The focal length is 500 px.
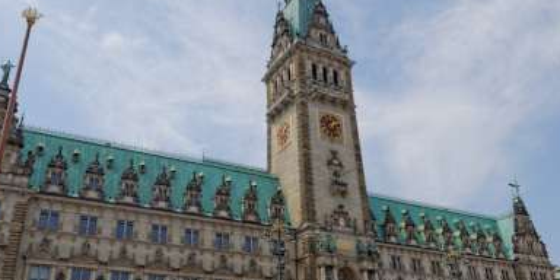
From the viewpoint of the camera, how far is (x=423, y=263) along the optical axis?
241 ft

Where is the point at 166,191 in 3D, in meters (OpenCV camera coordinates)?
(-12.58, 5.76, 55.24)

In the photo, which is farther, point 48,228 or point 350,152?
point 350,152

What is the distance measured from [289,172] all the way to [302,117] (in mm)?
7562

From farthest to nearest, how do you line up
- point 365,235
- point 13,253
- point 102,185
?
point 365,235 > point 102,185 > point 13,253

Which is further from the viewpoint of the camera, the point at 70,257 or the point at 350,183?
the point at 350,183

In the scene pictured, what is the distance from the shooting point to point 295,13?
260 feet

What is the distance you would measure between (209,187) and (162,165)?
20.5 feet

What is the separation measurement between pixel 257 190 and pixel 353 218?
42.3 feet

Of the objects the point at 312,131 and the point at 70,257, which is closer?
the point at 70,257

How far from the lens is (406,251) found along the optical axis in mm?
72238

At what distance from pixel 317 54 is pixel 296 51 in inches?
133

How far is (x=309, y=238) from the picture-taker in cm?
5913

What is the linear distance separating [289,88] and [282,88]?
10.1 ft

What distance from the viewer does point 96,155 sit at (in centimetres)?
5503

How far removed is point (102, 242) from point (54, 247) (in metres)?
4.52

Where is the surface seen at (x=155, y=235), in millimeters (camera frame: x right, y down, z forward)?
(-13209, 10123, 52377)

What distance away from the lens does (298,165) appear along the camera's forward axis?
2541 inches

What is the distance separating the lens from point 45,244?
46.4m

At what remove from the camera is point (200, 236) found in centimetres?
5483

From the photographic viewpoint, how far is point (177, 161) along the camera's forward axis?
204ft

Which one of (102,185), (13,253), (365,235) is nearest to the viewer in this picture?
(13,253)

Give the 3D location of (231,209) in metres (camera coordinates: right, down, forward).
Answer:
(-5.81, 8.24, 59.27)
